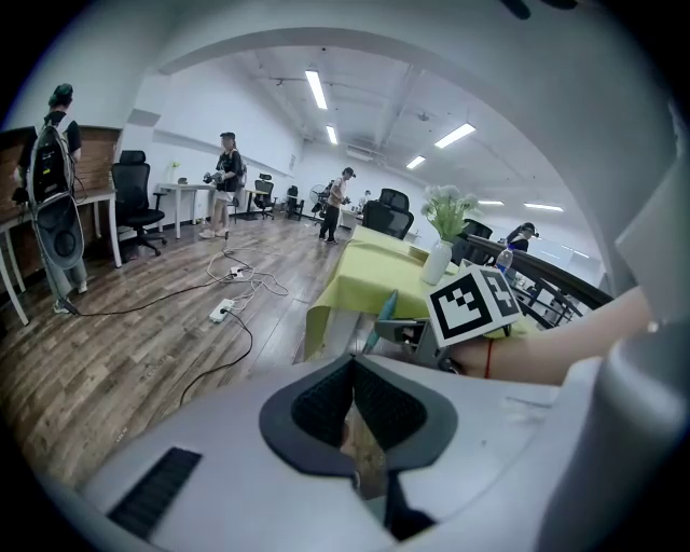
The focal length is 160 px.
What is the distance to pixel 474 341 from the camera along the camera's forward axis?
13.6 cm

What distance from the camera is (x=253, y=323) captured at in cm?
102.6

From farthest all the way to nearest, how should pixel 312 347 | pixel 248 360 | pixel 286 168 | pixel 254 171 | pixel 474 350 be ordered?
pixel 286 168, pixel 254 171, pixel 248 360, pixel 312 347, pixel 474 350

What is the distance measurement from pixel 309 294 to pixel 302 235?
2274 mm

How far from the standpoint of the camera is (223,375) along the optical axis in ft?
2.10

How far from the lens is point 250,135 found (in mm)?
2616

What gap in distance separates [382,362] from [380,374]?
1.6 cm

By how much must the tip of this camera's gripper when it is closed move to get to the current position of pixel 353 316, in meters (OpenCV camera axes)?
(0.005, 0.043, 0.256)

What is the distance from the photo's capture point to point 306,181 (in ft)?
17.30

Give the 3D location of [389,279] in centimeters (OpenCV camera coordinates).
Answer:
(9.4, 1.1, 35.7)

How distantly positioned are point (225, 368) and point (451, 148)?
584.6cm

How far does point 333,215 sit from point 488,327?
139.95 inches

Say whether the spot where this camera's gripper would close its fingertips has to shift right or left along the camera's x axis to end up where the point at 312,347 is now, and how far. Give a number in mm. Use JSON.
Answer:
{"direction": "left", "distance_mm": 81}

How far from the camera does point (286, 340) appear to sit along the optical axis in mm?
1008

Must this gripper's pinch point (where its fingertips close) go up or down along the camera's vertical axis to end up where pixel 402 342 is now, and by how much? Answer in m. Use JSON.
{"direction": "down", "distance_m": 0.041}

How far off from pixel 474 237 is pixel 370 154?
5504 millimetres

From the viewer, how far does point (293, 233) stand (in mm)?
3451

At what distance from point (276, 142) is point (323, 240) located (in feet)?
10.60

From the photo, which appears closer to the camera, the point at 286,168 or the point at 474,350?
the point at 474,350

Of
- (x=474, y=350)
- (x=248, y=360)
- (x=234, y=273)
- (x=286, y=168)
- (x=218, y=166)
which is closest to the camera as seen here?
(x=474, y=350)

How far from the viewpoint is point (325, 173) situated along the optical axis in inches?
204.76

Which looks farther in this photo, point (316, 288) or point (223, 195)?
point (223, 195)

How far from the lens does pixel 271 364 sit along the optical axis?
0.81 metres

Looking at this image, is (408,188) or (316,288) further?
(408,188)

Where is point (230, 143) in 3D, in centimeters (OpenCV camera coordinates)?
(-166.2, -185.7, 162.9)

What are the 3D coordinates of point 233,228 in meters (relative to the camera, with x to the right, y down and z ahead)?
(-2.169, -0.890, 2.664)

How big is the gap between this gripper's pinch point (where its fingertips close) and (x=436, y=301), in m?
0.10
